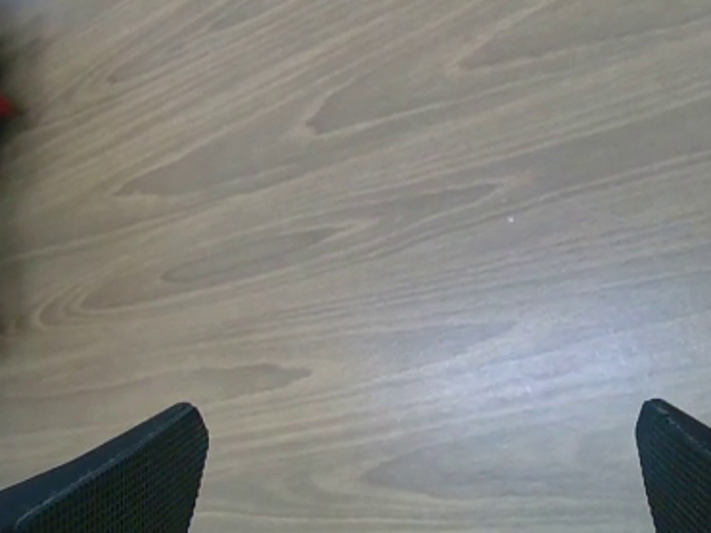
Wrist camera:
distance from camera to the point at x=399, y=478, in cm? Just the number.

40.0

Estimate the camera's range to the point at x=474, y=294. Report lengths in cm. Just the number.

38.7

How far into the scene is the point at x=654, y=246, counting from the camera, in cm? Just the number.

33.2

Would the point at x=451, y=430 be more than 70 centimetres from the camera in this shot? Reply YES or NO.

NO

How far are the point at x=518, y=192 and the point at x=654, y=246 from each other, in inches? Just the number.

3.0

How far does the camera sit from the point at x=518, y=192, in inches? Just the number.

14.9

